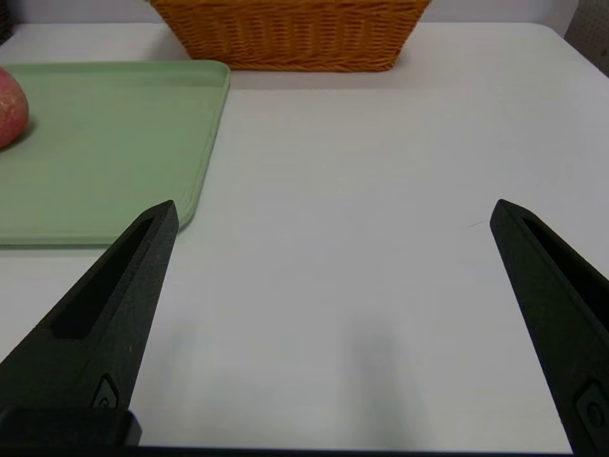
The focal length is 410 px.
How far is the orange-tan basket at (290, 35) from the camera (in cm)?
41.4
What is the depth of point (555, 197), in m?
0.30
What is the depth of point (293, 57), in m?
0.43
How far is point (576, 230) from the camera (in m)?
0.27
